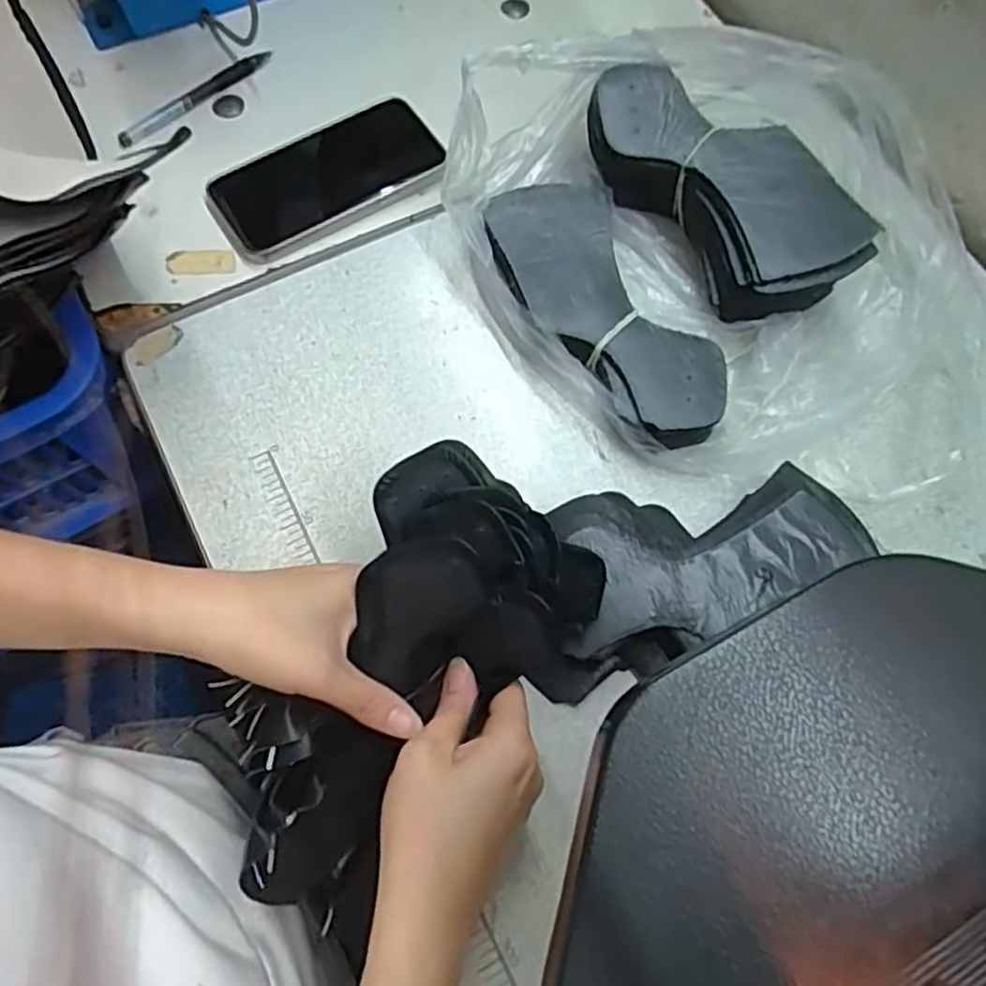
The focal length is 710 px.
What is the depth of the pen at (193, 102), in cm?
53.6
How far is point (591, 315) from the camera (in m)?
0.429
